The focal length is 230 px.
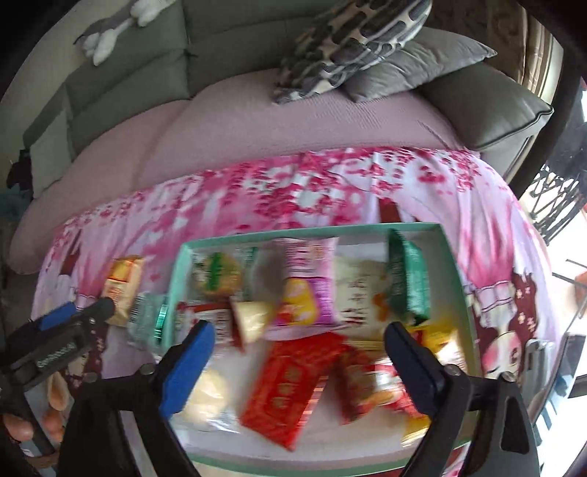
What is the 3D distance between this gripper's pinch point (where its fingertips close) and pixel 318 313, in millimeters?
45

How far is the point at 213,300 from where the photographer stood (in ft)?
0.705

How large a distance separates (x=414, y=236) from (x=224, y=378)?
248 mm

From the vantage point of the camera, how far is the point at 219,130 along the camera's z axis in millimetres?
380

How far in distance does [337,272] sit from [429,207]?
0.163m

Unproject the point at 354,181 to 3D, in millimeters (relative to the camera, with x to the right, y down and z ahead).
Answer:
(76, -105, 286)

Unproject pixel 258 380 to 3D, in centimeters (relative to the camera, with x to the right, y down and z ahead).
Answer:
(-3.4, 10.8, 17.8)

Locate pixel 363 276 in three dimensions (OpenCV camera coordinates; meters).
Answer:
(0.062, 0.016, 0.206)

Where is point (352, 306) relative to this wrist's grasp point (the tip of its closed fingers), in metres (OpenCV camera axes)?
(0.047, 0.005, 0.062)

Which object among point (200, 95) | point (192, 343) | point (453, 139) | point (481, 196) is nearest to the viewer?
point (192, 343)

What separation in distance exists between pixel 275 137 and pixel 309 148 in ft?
0.219

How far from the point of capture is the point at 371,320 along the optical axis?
0.598 feet

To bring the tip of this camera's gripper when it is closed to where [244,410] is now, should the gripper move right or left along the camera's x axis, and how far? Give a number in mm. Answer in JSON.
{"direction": "left", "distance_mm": 49}

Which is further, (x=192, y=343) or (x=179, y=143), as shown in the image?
(x=179, y=143)

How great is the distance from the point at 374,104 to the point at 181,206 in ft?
1.343

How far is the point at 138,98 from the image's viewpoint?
0.576 meters

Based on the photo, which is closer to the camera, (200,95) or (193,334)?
(193,334)

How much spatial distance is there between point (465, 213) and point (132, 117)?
111.2 cm

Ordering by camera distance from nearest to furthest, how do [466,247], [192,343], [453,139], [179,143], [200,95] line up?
[192,343]
[466,247]
[453,139]
[179,143]
[200,95]

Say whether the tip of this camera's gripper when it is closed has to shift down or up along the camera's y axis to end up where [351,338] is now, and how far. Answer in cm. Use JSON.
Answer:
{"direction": "down", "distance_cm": 3.1}

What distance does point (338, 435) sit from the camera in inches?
6.13

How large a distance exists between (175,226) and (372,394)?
0.306m

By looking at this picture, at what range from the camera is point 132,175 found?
0.431m

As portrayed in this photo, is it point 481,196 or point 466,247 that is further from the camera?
point 481,196

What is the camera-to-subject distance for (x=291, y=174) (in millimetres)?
304

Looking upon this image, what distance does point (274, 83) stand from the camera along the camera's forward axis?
0.444 metres

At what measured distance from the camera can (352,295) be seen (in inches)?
7.75
